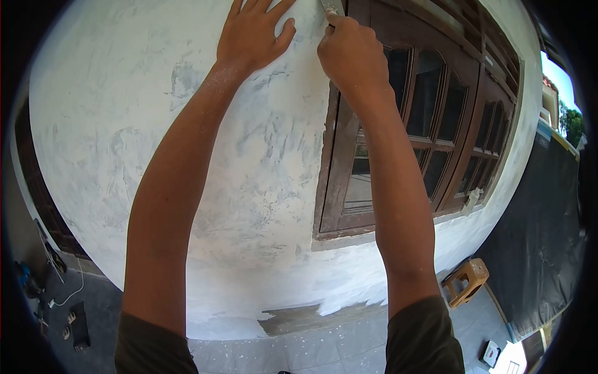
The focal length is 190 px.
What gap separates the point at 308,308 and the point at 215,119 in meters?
0.944

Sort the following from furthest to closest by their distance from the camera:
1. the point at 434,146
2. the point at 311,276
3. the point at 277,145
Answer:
the point at 311,276, the point at 434,146, the point at 277,145

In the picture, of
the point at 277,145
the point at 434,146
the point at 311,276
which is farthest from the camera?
the point at 311,276

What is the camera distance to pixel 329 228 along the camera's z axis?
53.0 centimetres

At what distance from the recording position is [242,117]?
285 millimetres

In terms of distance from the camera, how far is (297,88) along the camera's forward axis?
0.277 metres

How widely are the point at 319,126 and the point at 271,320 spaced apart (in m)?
1.017

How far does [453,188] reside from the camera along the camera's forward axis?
0.581m

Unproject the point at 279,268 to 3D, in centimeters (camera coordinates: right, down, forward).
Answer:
(-5.8, 23.1, 54.1)

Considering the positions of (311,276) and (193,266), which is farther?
(311,276)

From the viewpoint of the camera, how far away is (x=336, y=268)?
0.614m

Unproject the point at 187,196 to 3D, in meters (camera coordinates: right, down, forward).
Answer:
(-0.119, 0.005, 0.181)

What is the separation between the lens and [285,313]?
0.835 m

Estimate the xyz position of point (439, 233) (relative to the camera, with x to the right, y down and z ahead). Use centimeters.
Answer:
(65.3, 19.4, 69.6)

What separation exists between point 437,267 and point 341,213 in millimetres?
1184

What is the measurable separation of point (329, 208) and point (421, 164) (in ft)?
1.019

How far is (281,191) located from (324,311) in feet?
2.889

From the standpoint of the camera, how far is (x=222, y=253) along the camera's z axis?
46.1 centimetres

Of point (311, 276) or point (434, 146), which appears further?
point (311, 276)

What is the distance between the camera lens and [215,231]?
0.414m

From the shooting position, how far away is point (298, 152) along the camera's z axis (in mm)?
345

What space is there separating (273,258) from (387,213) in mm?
385
